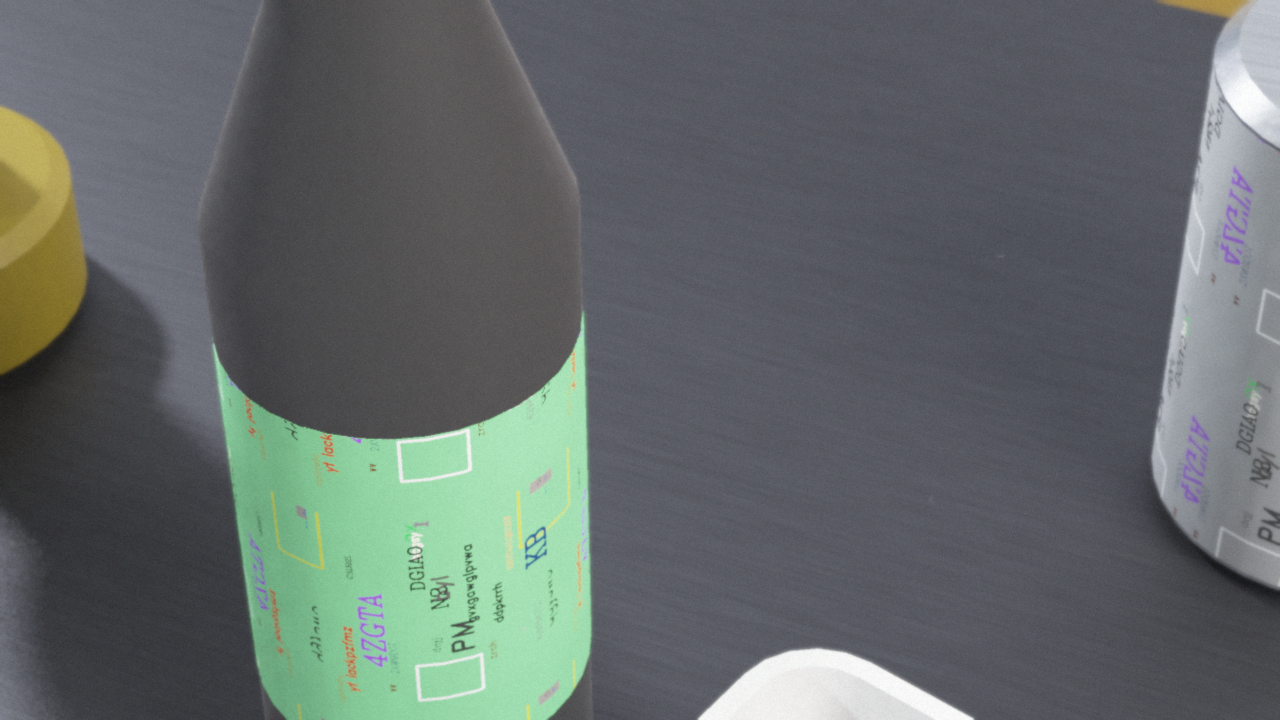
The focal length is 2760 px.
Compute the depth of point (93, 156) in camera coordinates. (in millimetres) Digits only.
677
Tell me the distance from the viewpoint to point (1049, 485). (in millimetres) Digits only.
585
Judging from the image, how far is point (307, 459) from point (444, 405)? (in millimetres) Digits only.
25
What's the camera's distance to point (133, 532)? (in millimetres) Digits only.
576
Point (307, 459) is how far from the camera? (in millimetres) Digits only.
432
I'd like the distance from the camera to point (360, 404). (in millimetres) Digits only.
421
